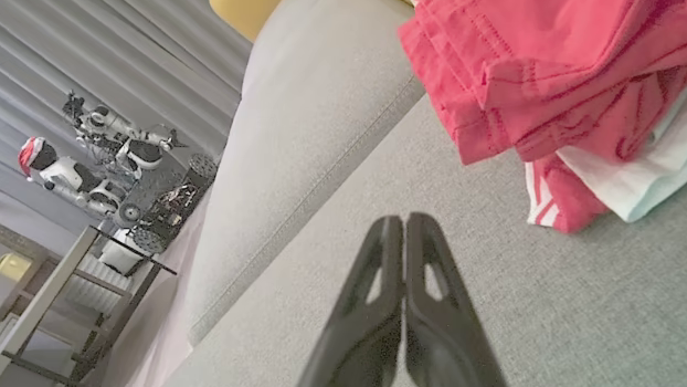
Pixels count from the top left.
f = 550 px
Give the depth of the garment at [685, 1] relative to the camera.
approximately 15.5 cm
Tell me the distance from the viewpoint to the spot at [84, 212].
approximately 393.0 cm
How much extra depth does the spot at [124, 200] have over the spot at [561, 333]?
approximately 335.3 cm
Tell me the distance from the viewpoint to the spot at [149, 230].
approximately 350.2 cm
